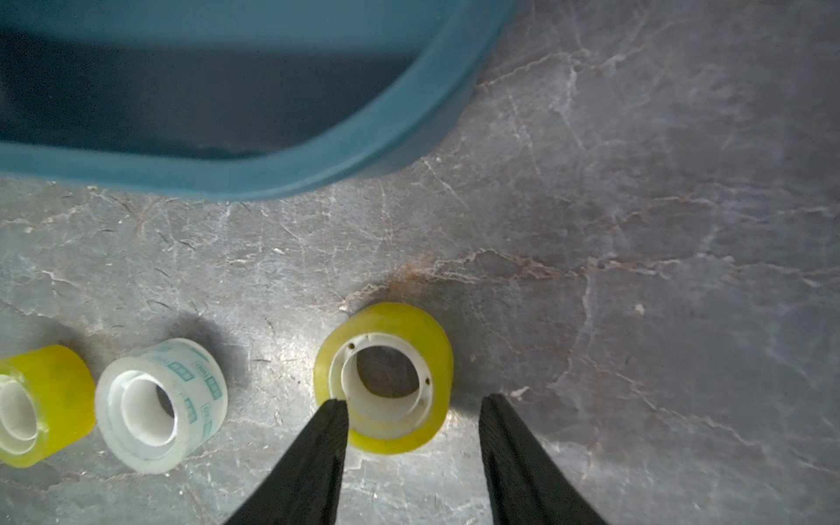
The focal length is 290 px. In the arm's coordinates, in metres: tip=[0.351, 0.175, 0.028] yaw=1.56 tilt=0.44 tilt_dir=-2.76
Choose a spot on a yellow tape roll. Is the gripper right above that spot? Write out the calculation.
Yellow tape roll: pixel (392, 425)
Going straight down, the gripper lands at: (415, 423)
Offset right in the picture ~ -0.009 m
Offset up in the picture ~ -0.003 m
Picture right, in the arm's axes = (cos(yaw), sin(yaw)) = (cos(1.56), sin(1.56)) = (0.011, 1.000)
Picture up, in the arm's axes = (-sin(yaw), cos(yaw)) = (-1.000, 0.011)
Move = offset right * picture right + offset up * picture up = -0.009 * (0.011, 1.000) + (-0.003) * (-1.000, 0.011) = (0.003, -0.009) m
Target = tip + move = (0.351, 0.175) + (0.003, -0.009) = (0.354, 0.166) m
Length of the move = sqrt(0.003**2 + (-0.009)**2) = 0.009 m
Lined up (within 0.02 m)? 0.009 < 0.02, so yes
